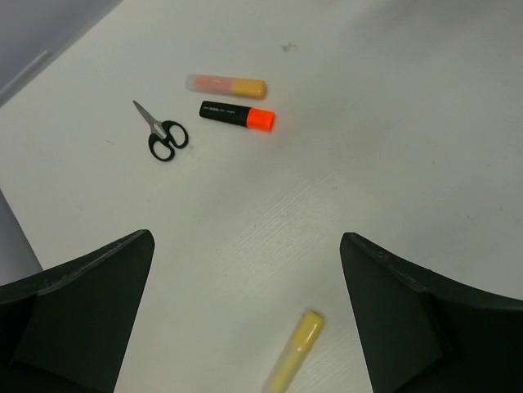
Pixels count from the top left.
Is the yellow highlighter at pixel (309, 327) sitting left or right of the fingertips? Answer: right
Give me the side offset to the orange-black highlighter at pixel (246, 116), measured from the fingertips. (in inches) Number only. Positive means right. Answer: -0.5
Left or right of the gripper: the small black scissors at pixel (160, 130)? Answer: left
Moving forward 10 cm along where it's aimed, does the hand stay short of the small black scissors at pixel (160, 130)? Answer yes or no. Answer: Yes
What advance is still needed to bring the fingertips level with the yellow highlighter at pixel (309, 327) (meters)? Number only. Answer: 0.039
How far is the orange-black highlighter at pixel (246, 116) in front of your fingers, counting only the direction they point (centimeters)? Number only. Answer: 27.4
